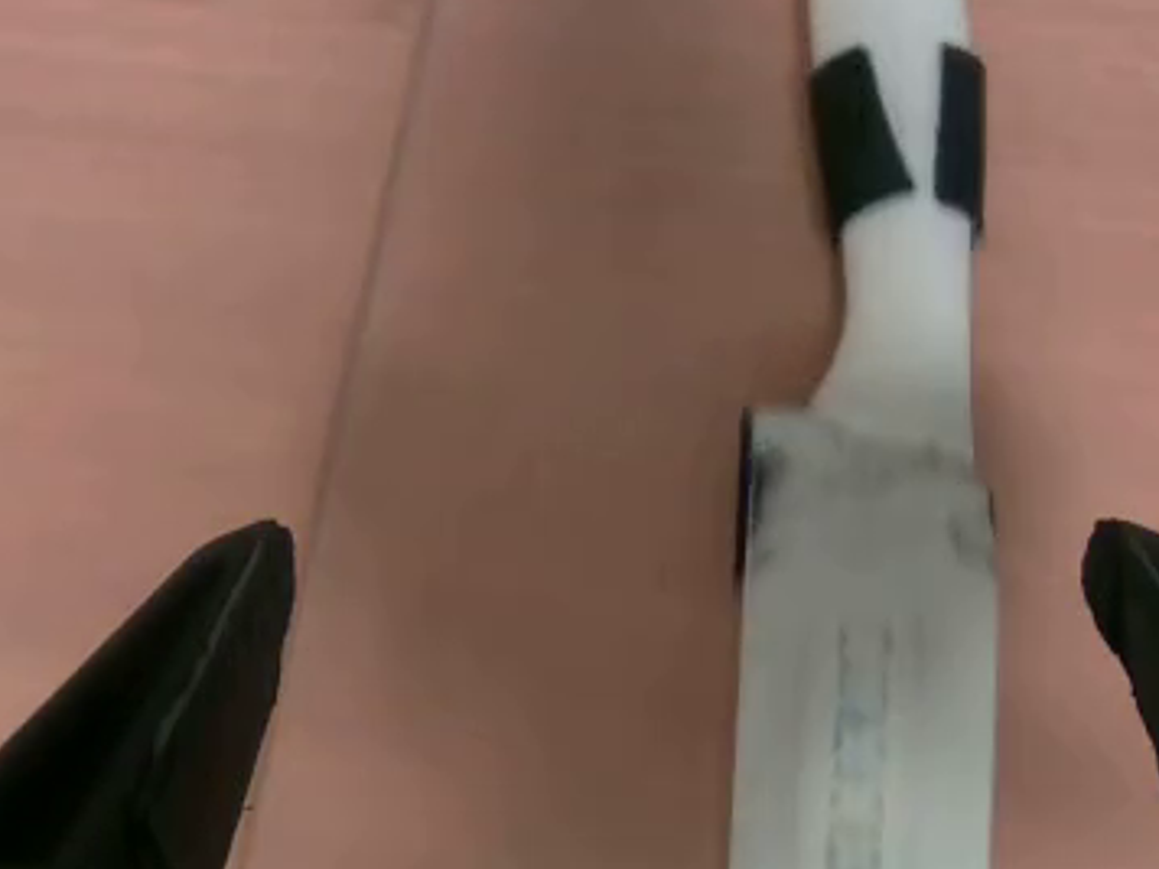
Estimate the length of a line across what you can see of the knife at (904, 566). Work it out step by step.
True span ≈ 4.9 cm
Opposite edges: (744, 561), (998, 569)
Apparent span = sqrt((998 - 744)^2 + (569 - 561)^2) = 254 px
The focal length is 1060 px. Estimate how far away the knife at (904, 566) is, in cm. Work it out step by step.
Distance from the camera = focal length * true span / apparent span = 1060 * 4.9 / 254 = 20.4 cm
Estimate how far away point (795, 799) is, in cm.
18.8
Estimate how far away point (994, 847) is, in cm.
19.8
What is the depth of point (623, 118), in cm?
23.6
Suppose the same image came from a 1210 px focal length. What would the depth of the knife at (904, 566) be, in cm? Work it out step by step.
Distance from the camera = focal length * true span / apparent span = 1210 * 4.9 / 254 = 23.3 cm
